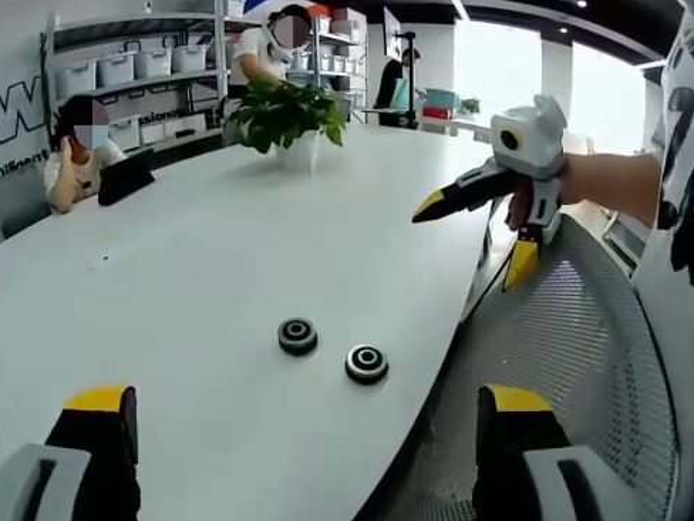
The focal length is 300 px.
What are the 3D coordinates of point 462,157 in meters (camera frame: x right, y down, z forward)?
(0.505, -0.437, 1.174)

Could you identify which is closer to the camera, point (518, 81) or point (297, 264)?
point (297, 264)

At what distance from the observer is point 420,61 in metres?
4.562

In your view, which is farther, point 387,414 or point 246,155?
point 246,155

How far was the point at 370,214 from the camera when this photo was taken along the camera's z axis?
632mm

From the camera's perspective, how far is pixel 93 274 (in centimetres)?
41.1

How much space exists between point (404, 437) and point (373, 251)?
32.3 cm

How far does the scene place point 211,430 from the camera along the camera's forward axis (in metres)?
0.228

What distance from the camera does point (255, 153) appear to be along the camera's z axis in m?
1.141

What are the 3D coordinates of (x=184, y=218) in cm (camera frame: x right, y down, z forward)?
(-37.0, -9.6, 61.0)

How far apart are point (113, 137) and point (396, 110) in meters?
2.173

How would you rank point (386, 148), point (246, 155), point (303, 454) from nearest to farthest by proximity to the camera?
point (303, 454) < point (246, 155) < point (386, 148)

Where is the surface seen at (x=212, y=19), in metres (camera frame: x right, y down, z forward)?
(-1.109, -2.102, 1.784)

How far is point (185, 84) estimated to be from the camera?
2262mm

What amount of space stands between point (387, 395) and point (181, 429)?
20.6 centimetres

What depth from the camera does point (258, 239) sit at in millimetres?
531

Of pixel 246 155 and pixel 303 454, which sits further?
pixel 246 155

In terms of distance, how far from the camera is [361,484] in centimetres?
19.8

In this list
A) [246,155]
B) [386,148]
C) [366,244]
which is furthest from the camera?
[386,148]

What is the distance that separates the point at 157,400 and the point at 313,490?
182 mm

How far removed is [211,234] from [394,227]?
14.25 inches

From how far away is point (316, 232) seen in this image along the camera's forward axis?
556mm

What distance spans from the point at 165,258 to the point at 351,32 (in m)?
4.543
